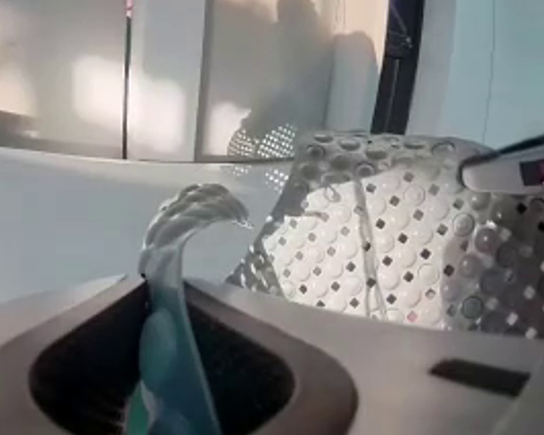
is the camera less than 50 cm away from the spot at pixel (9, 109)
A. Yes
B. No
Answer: B.
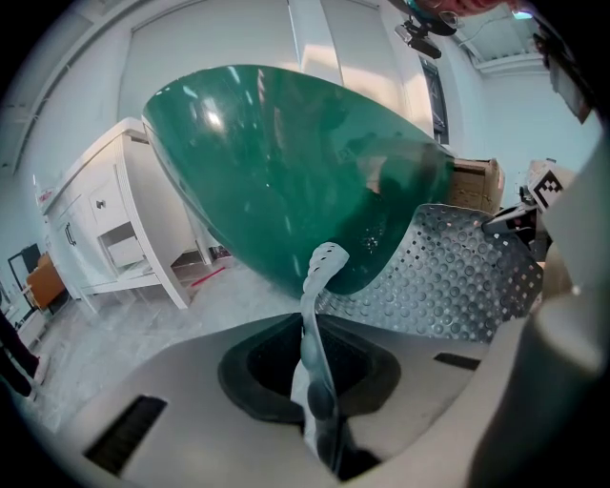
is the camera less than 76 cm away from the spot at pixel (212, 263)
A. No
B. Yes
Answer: A.
